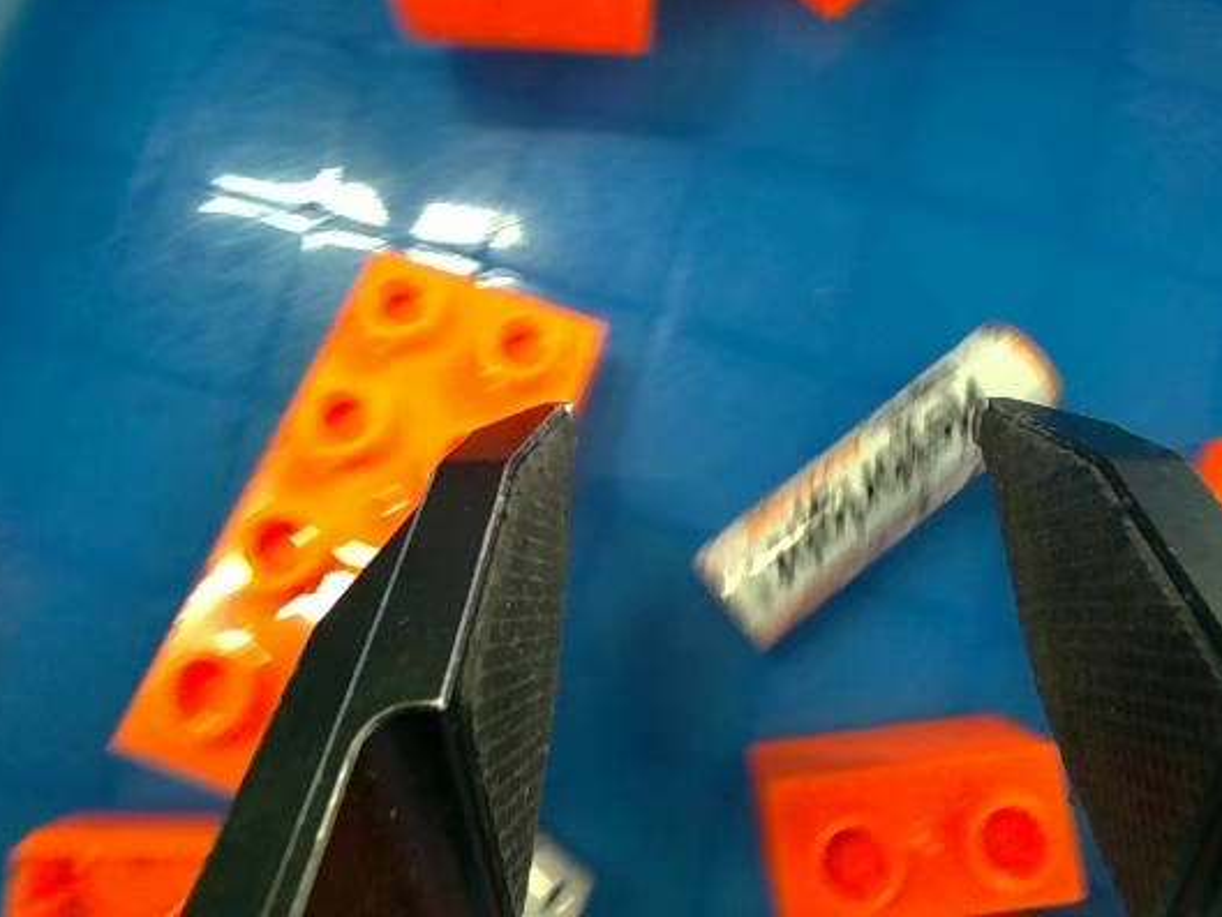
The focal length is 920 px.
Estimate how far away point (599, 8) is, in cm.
11.7
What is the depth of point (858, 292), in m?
0.127
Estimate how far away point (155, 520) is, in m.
0.114
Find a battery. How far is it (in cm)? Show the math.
Position in the image: (791, 553)
Edges: (724, 607), (1038, 349)
Size in pixels = √((1038 − 724)² + (607 − 349)²) = 406 px
Physical size ≈ 5.2 cm
Depth = focal length × physical size / size in pixels = 920 × 5.2 / 406 = 11.8 cm
